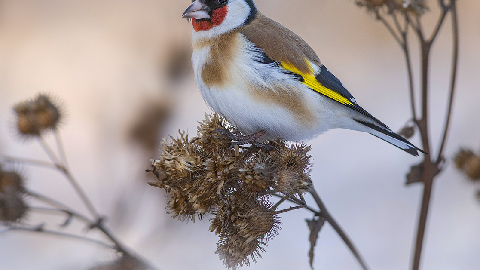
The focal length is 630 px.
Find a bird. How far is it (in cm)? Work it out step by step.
Pixel: (267, 73)
Edge pixels: (187, 9), (416, 155)
Size in the image = sqrt((416 - 187)^2 + (155 - 9)^2) = 272 px
True size ≈ 11.8 cm
Distance = focal length * true size / size in the image = 630 * 11.8 / 272 = 27.3 cm
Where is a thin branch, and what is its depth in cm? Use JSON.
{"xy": [451, 80], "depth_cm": 30.1}
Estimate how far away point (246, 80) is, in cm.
26.7
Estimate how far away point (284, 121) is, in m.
0.268
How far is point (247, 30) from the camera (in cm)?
27.7
